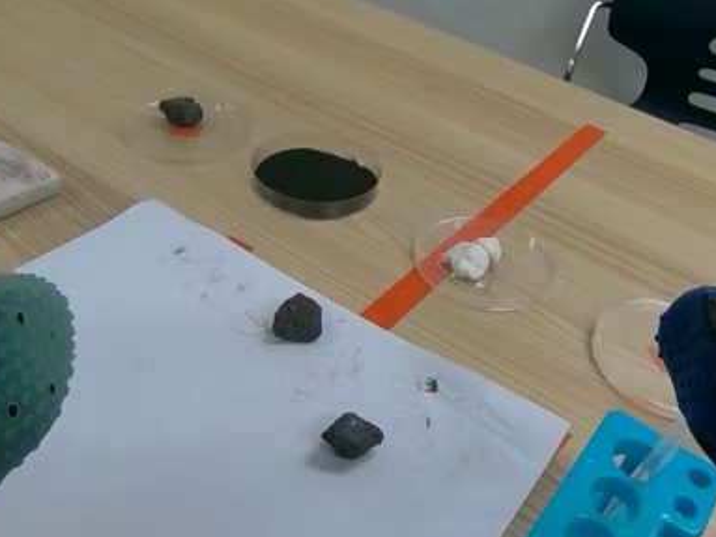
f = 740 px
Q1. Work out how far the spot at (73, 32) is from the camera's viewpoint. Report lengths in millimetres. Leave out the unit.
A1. 655

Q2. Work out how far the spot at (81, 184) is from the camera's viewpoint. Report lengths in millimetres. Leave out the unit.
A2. 489

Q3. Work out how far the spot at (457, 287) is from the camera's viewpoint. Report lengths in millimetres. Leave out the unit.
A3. 440

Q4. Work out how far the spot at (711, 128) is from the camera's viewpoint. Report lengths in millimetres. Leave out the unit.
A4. 1228

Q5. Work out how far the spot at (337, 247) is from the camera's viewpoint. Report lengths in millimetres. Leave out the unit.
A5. 461

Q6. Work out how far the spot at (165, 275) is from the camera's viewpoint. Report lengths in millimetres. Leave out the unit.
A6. 429

